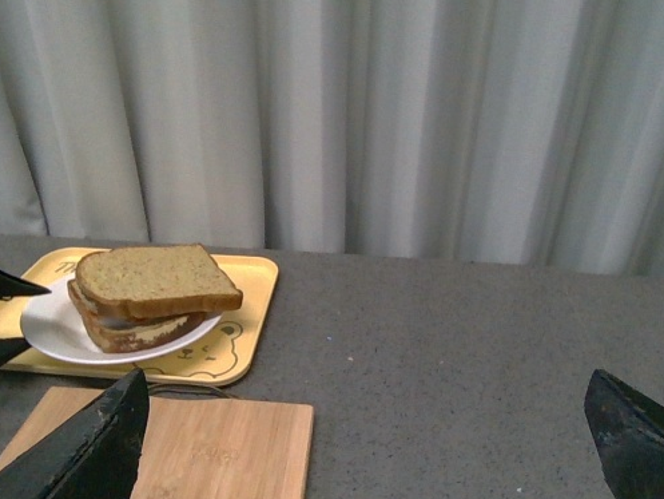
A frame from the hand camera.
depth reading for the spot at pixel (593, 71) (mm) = 627
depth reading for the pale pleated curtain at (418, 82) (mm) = 616
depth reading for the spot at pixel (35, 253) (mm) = 687
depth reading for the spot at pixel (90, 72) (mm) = 596
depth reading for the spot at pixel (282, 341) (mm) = 549
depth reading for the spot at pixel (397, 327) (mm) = 575
